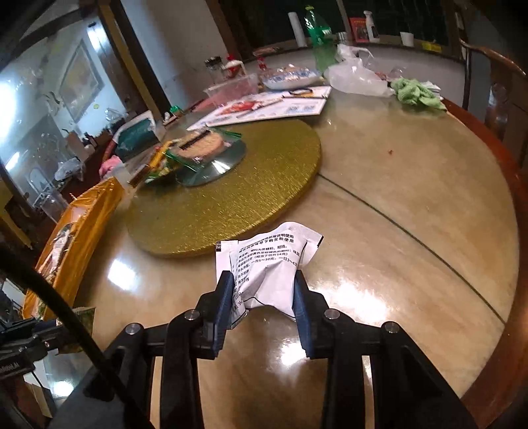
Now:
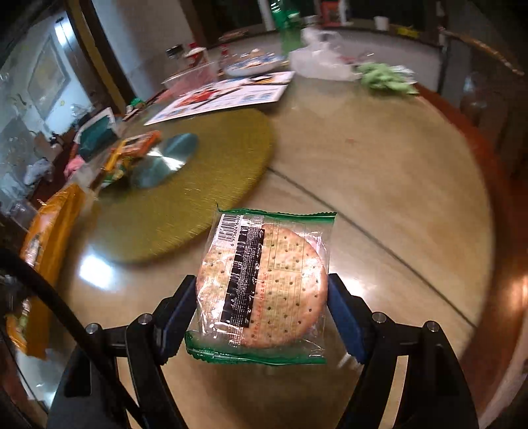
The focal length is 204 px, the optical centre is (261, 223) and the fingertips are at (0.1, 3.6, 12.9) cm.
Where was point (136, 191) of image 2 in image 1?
[181, 189]
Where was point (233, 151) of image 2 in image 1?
[282, 157]
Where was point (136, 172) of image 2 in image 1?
[180, 171]
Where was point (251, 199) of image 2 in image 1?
[303, 201]
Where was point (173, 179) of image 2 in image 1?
[221, 179]
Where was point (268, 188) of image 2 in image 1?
[320, 192]
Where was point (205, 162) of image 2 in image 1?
[255, 165]
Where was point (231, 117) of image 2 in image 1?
[277, 126]
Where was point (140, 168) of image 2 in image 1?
[184, 168]
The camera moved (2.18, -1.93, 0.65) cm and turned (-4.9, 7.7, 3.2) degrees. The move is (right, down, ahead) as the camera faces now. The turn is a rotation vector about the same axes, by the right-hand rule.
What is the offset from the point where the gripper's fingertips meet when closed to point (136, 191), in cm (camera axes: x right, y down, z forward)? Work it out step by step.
In image 1: (181, 189)
Lens distortion: too large to triangulate
Depth by eye ≈ 24.2 cm
Right of the camera ≈ -17.4 cm
Down from the camera ≈ -4.4 cm
Offset = (right, down, depth) - fingertips = (-17.4, -4.4, 24.2) - (0.1, 3.6, 12.9) = (-17.5, -8.0, 11.3) cm
Would the fingertips close on that exact spot? no
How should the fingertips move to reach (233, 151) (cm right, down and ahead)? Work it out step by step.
In image 1: (282, 157)
Lens distortion: too large to triangulate
Depth by eye ≈ 23.4 cm
Right of the camera ≈ -3.5 cm
Down from the camera ≈ -8.7 cm
Offset = (right, down, depth) - fingertips = (-3.5, -8.7, 23.4) - (0.1, 3.6, 12.9) = (-3.6, -12.3, 10.5) cm
Would the fingertips close on that exact spot? no
